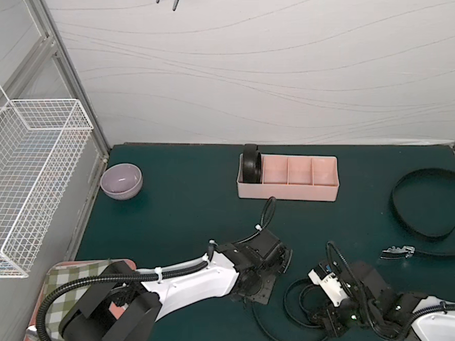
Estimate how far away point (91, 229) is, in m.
1.065
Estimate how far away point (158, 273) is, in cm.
50.1
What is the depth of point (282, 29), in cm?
95.4
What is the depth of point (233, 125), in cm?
120.6
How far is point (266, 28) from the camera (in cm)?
95.9
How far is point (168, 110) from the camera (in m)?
1.173
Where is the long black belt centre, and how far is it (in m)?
(251, 163), 1.029 m
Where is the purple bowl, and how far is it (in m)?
(121, 181), 1.099 m
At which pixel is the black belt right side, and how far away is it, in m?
(389, 251), 0.956 m
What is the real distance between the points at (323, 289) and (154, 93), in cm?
73.2
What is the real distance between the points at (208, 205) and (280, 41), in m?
0.501
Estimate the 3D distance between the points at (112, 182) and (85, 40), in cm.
38.8
